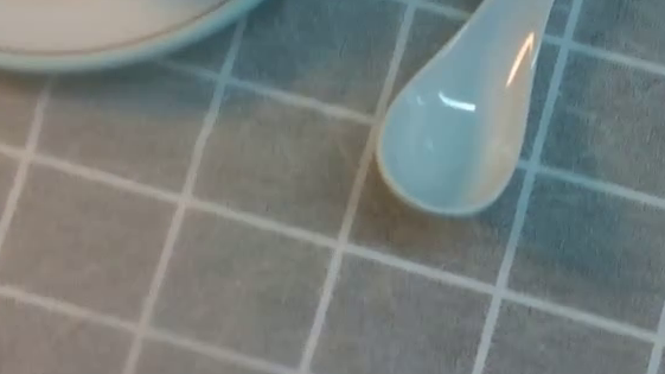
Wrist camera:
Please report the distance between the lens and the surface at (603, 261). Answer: 12.2 inches
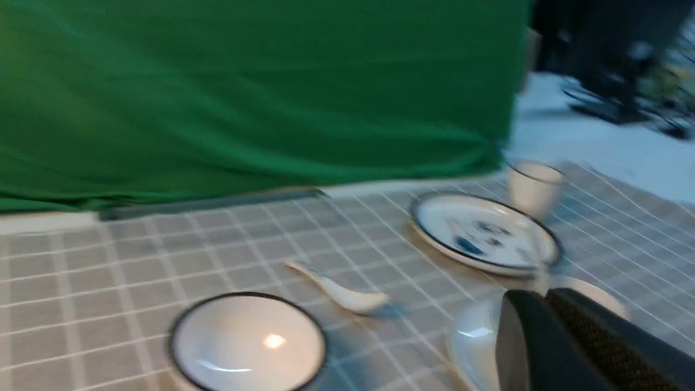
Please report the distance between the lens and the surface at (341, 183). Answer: 28.9 inches
